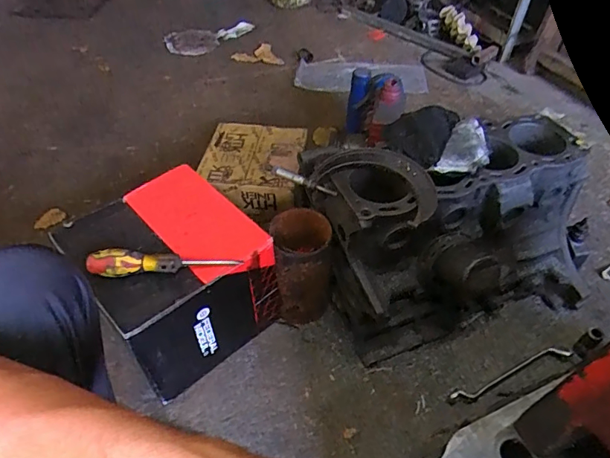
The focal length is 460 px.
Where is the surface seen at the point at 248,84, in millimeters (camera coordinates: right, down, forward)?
(-161, -408, 1291)

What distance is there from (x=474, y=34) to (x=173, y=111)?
2.963 ft

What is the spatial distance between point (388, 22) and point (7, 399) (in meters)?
1.537

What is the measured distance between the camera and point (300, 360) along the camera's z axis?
29.43 inches

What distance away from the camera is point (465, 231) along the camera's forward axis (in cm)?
68.1

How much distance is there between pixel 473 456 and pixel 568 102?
1.221 metres

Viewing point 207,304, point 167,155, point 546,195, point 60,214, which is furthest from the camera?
point 167,155

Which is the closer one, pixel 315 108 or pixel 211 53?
pixel 315 108

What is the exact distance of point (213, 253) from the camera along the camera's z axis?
2.120ft

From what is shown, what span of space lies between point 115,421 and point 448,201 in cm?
50.6

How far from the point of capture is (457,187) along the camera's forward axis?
24.78 inches

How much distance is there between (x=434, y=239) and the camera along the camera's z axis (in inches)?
26.15

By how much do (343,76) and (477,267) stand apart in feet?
2.799

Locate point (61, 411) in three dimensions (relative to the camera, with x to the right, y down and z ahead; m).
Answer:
(-0.125, 0.093, 0.234)

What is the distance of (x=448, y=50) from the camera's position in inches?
54.93

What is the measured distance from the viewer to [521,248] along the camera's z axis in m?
0.754

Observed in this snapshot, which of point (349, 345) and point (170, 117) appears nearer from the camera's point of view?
point (349, 345)

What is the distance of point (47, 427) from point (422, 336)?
629 millimetres

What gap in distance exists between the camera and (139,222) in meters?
0.676

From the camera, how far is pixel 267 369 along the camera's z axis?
737mm

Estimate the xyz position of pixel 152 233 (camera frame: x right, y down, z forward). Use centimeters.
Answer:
(-22.2, 0.7, 66.9)

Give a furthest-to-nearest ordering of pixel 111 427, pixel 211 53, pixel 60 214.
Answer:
pixel 211 53, pixel 60 214, pixel 111 427
